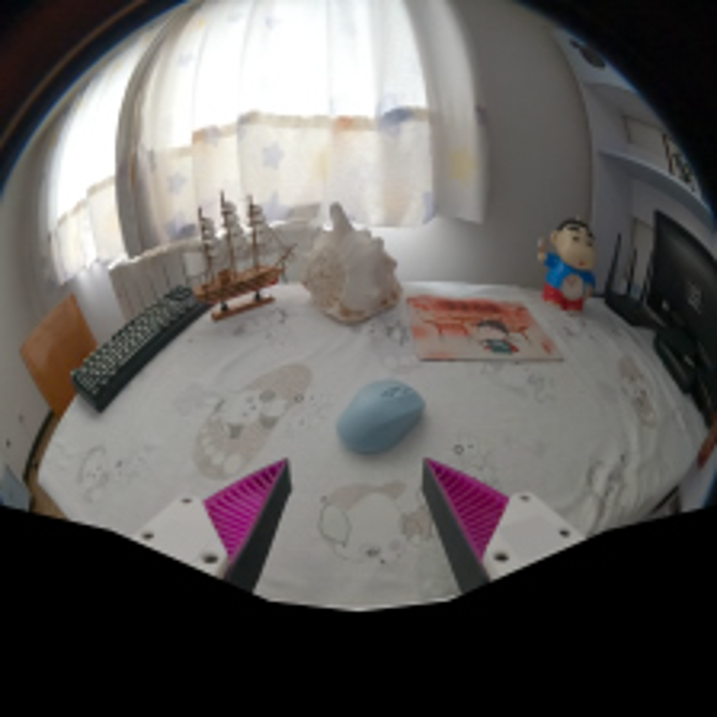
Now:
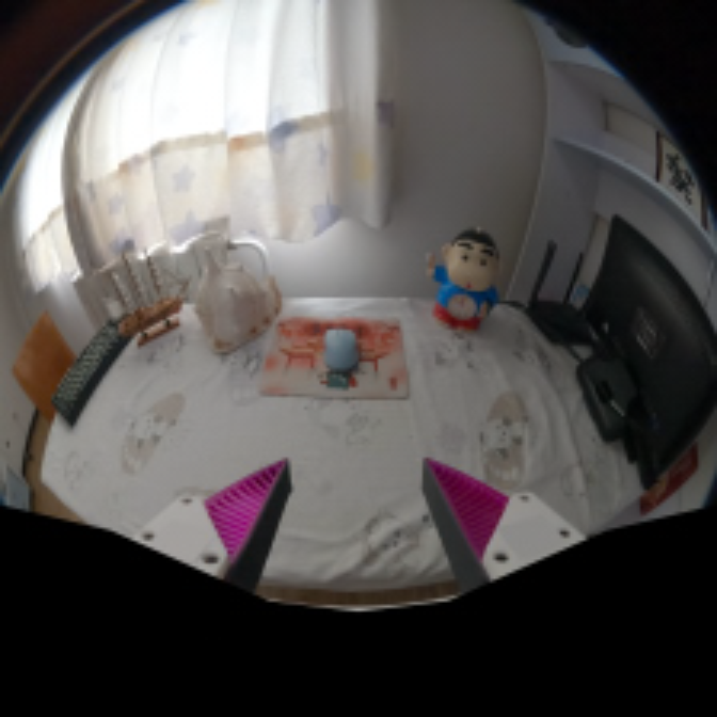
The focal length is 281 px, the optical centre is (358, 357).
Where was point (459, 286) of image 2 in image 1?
[571, 266]
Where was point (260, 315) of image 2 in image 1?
[390, 287]
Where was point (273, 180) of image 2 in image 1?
[382, 164]
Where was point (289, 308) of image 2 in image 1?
[411, 288]
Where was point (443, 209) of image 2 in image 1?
[526, 211]
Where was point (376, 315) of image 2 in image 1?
[499, 297]
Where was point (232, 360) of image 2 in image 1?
[369, 328]
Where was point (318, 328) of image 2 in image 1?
[452, 304]
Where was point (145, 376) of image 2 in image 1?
[235, 348]
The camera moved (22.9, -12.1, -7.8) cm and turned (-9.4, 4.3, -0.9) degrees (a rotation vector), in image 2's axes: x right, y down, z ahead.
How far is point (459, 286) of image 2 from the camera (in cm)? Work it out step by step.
Same point in image 1: (571, 266)
Lens distortion: too large to triangulate
Estimated depth ~ 52.5 cm
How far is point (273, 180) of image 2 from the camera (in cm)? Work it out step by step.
Same point in image 1: (382, 164)
Lens distortion: too large to triangulate
Estimated depth ~ 54.9 cm
